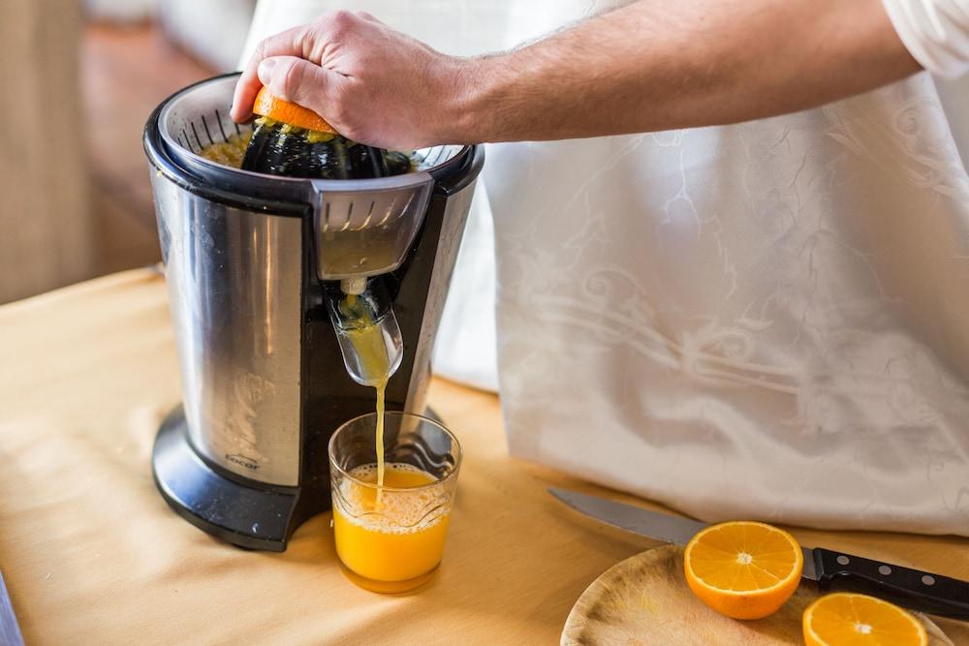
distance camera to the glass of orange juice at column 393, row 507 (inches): 36.9
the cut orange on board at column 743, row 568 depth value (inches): 36.7
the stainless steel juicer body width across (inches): 8.4
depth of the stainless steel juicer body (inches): 35.9
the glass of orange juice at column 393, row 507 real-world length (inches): 4.2
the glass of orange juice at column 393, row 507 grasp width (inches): 2.8
